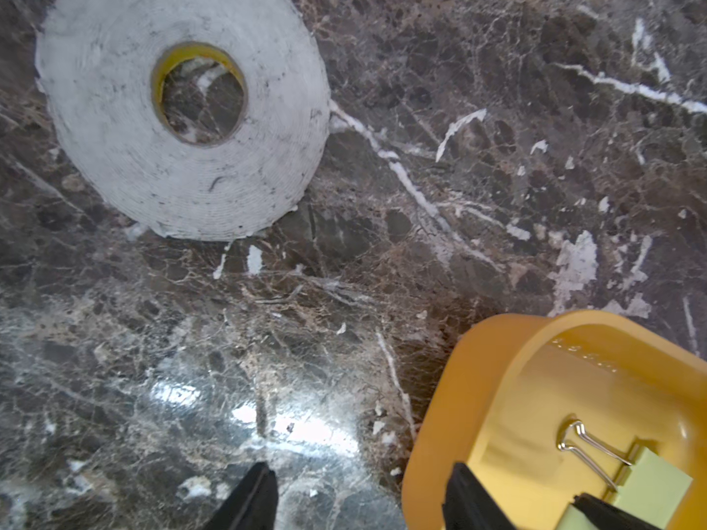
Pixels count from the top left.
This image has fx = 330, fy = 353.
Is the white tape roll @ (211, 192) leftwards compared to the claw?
yes

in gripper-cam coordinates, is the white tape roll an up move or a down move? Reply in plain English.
To point straight at the white tape roll, the robot's hand shifts in its camera picture up.

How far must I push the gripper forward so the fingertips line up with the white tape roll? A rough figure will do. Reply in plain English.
The gripper's remaining advance to be level with the white tape roll is 0.10 m.

